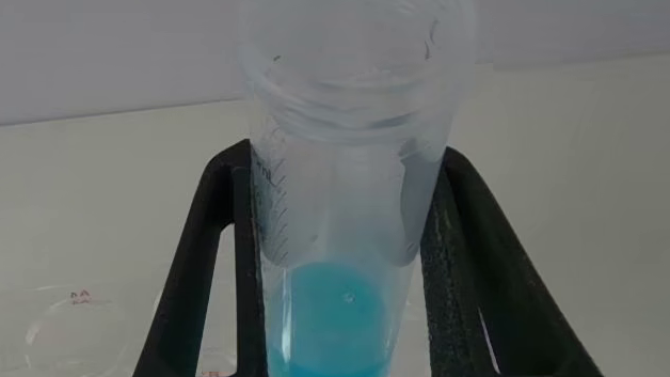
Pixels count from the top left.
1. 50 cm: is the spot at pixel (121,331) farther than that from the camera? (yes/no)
No.
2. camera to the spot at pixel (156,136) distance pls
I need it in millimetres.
~377 mm.
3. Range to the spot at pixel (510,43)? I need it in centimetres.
~43.4 cm.
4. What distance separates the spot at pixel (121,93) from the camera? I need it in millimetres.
~381 mm.
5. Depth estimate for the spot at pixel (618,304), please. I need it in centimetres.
~32.6 cm.
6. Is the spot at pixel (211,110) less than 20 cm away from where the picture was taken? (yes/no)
No.
